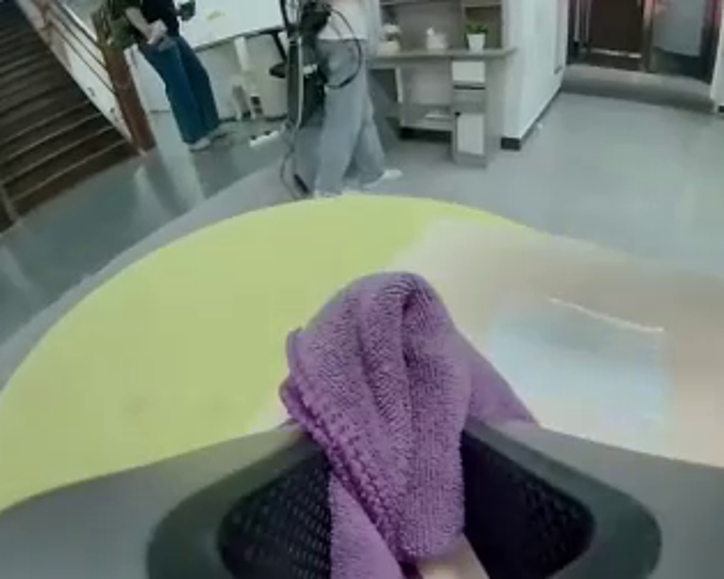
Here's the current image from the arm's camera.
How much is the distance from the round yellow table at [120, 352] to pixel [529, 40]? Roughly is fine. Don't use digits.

two hundred sixty-three centimetres

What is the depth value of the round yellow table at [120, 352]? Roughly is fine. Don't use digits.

twenty-nine centimetres

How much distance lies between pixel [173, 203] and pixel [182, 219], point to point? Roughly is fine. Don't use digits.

twenty-two centimetres

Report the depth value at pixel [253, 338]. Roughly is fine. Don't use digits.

twenty-nine centimetres

